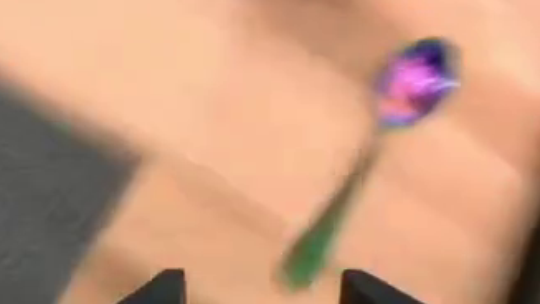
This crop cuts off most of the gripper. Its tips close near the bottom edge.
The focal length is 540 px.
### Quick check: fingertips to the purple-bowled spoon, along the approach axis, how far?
15.9 cm.

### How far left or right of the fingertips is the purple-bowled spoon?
Right by 5.8 cm.

